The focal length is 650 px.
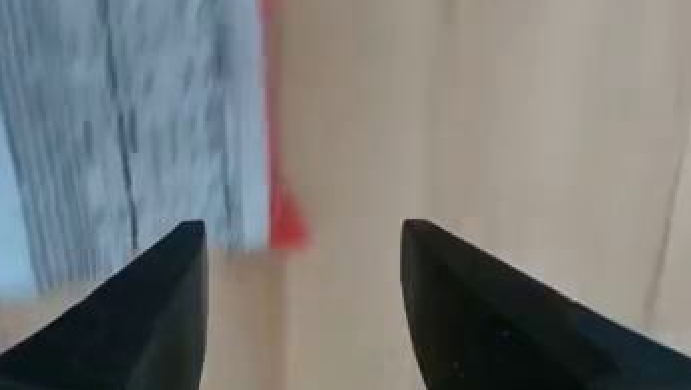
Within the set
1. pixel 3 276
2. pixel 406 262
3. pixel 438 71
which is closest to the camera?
pixel 406 262

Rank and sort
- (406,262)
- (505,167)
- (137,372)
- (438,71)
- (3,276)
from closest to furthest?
(137,372)
(406,262)
(3,276)
(438,71)
(505,167)

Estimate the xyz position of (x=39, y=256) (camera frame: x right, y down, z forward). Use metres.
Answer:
(-0.077, 0.016, 0.158)

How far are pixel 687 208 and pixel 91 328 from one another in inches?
8.77

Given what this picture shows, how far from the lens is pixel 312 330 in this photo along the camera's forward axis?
0.202 m

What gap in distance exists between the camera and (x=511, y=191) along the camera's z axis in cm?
20.8

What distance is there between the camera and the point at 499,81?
0.623 feet

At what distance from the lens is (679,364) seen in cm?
6.9

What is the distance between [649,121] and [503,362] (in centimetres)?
16.3

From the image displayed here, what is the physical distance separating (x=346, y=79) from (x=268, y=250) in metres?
0.052

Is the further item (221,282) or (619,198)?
(619,198)

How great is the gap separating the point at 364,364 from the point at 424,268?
0.124 metres

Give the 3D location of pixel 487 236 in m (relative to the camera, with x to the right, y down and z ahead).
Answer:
(0.042, 0.012, 0.212)

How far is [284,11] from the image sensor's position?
0.158m

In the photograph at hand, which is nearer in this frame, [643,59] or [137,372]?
[137,372]

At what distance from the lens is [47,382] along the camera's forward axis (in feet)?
0.180

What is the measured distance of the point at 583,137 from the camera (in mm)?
210

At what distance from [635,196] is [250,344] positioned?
0.133 metres

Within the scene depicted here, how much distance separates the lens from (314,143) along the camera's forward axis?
176 millimetres

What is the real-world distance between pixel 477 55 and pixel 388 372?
10.5cm

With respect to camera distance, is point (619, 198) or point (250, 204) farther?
point (619, 198)

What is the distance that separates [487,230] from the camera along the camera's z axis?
211 millimetres

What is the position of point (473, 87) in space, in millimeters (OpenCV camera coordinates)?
(35, -30, 187)
